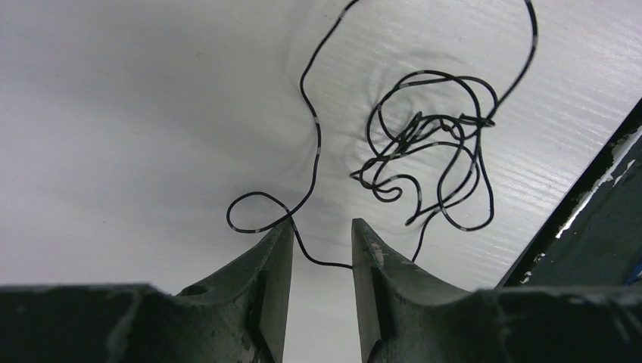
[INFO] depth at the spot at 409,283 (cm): 7.6
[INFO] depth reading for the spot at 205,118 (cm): 13.7
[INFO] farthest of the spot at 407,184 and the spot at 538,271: spot at 538,271
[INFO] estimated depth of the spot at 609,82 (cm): 14.2
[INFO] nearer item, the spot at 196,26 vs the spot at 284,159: spot at 196,26
